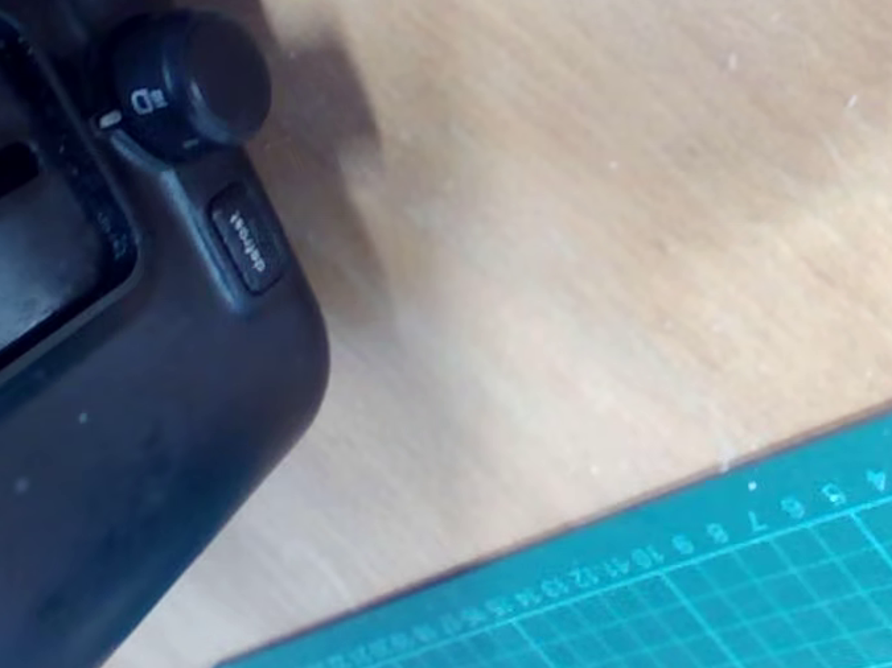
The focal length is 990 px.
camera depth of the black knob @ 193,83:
9.4 inches
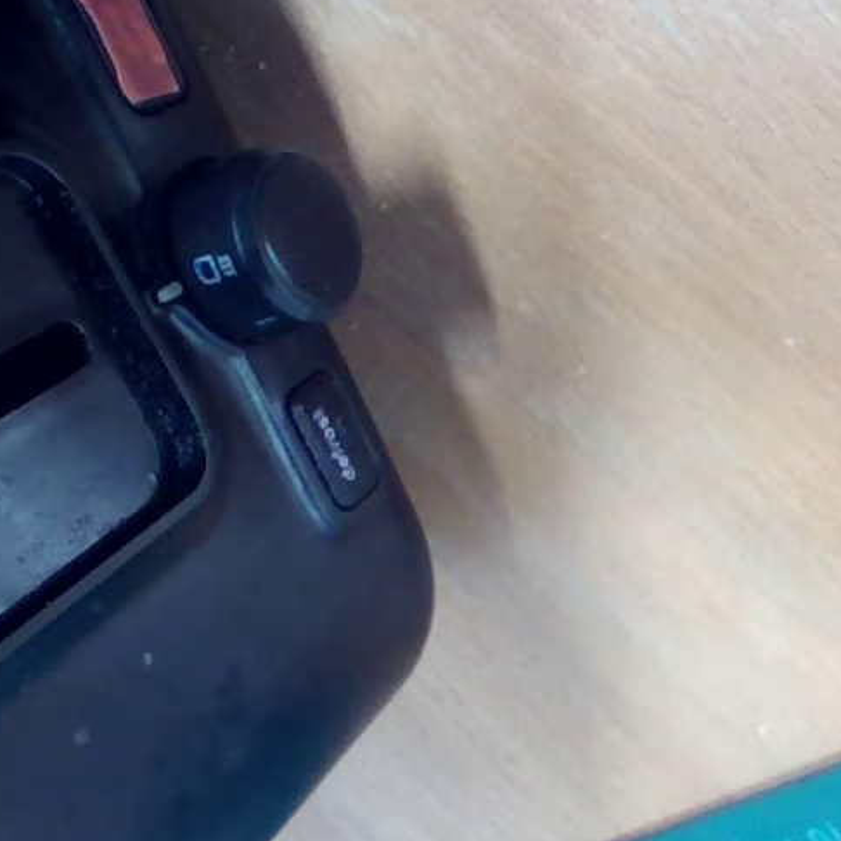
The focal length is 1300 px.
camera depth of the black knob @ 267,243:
9.9 inches
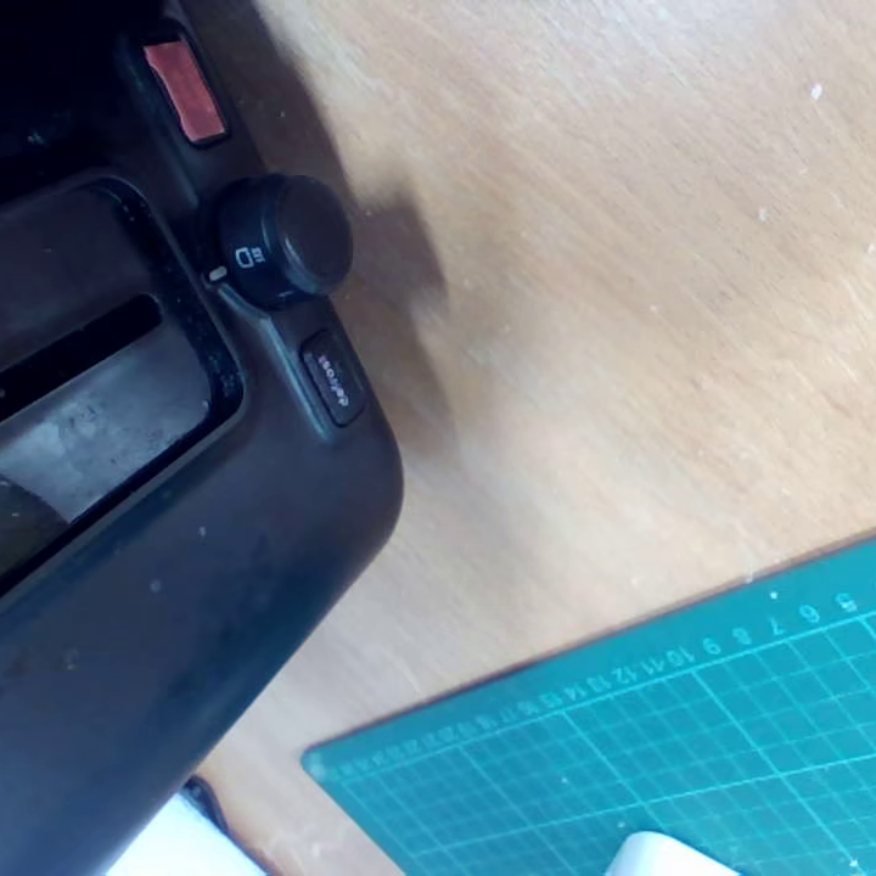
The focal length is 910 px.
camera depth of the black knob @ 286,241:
9.9 inches
